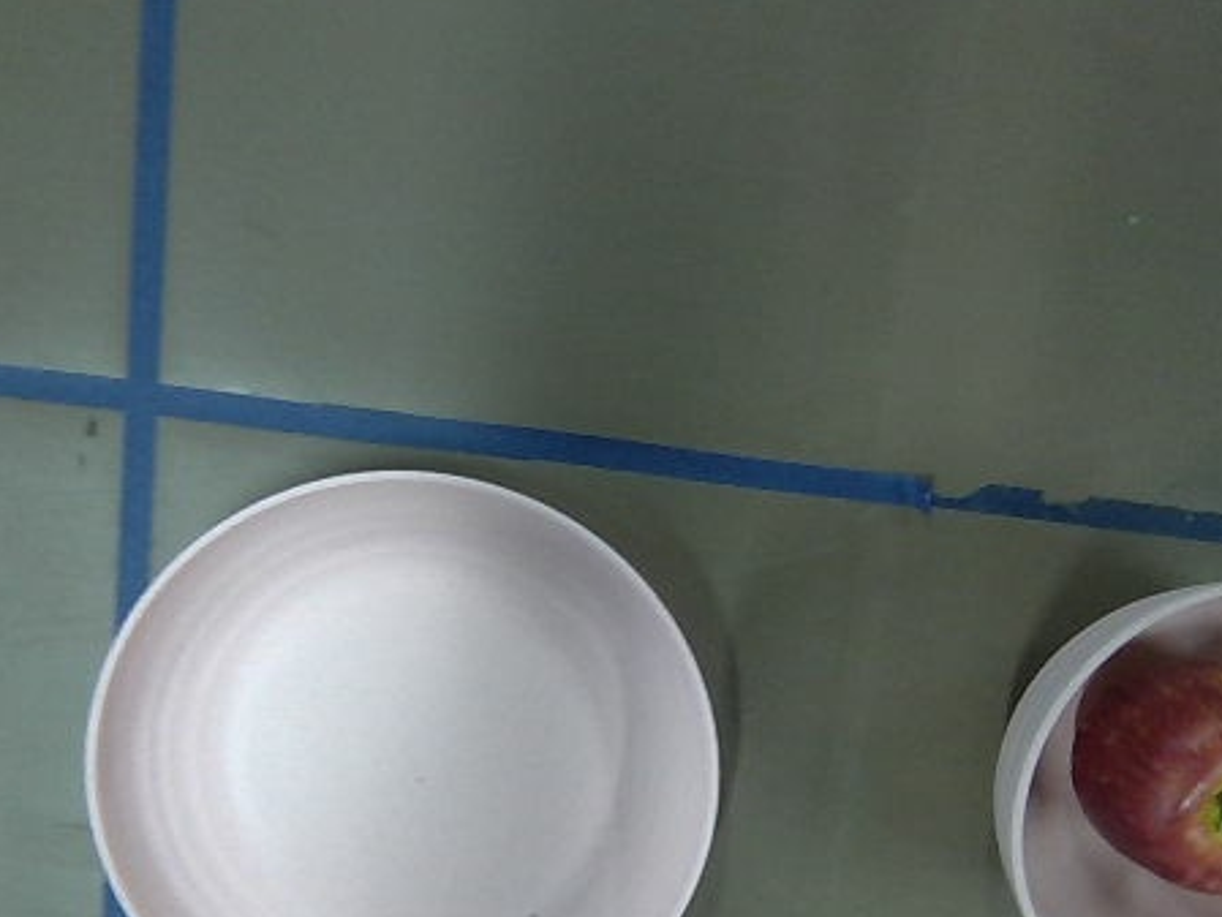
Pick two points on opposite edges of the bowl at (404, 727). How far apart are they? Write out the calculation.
True span ~ 19.9 cm
Edge pixels: (88, 770), (717, 770)
Span in the image = 717 - 88 = 629 px
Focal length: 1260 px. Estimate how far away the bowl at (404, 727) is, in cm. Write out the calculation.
Depth = focal length * true span / span in the image = 1260 * 19.9 / 629 = 39.9 cm
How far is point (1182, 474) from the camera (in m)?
0.43
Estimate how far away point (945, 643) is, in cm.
43.8
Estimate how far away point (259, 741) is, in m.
0.42
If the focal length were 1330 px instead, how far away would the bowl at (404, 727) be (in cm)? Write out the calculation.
Depth = focal length * true span / span in the image = 1330 * 19.9 / 629 = 42.1 cm
